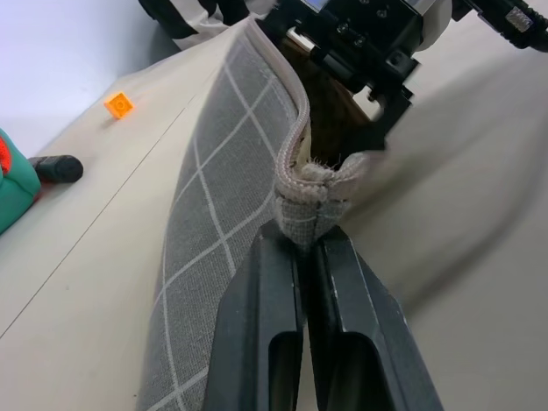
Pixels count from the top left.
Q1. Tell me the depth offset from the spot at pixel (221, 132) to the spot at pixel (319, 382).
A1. about -86 mm

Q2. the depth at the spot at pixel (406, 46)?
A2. about 154 mm

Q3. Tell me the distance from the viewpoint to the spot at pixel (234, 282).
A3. about 67 mm

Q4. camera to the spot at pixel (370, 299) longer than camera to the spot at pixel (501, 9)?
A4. no

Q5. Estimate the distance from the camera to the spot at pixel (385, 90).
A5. about 164 mm

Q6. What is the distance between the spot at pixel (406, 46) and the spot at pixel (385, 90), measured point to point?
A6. about 20 mm

